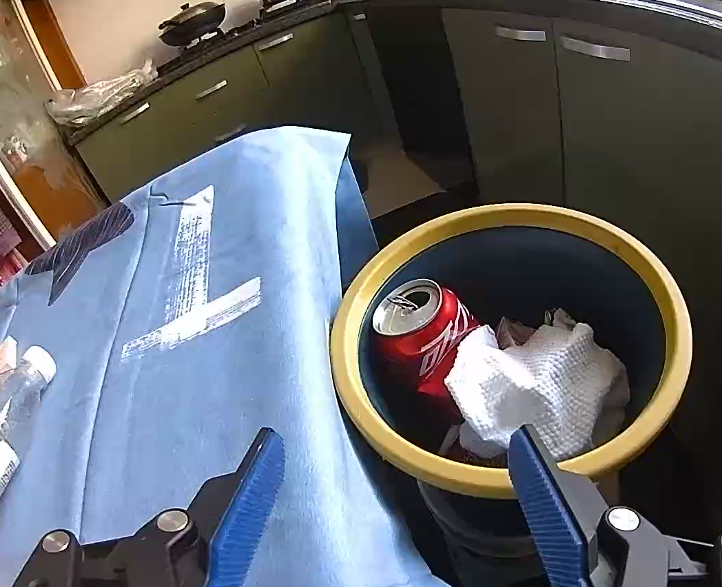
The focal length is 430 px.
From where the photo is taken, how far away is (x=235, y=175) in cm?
39.4

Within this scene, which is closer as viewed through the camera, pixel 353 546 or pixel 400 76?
pixel 353 546

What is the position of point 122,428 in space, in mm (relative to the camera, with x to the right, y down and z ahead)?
(-146, 77, 217)

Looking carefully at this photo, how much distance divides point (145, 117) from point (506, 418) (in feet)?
5.995

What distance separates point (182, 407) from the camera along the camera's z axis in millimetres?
214

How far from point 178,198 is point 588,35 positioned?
0.575m

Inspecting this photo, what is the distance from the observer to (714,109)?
316 mm

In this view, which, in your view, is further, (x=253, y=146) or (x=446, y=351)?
(x=253, y=146)

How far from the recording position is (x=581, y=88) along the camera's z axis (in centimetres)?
53.9

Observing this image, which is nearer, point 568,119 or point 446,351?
point 446,351

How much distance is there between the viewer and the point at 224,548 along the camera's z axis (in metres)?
0.068

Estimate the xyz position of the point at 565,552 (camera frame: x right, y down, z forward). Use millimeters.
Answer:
(39, 50, 64)

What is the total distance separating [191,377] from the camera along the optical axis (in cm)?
22.7

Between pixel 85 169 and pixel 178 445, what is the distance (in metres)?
1.923

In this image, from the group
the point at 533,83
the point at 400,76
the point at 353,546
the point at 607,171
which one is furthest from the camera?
the point at 400,76

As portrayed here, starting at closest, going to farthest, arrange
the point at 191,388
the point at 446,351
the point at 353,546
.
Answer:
the point at 353,546, the point at 191,388, the point at 446,351

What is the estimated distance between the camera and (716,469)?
0.512 m

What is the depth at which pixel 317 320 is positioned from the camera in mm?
244

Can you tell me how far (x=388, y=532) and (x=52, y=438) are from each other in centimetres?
24.5

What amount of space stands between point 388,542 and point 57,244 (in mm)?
539

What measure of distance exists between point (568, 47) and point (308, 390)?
605mm

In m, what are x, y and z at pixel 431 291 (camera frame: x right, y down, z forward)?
(0.049, -0.001, 0.295)

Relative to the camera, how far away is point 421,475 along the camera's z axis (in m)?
0.195
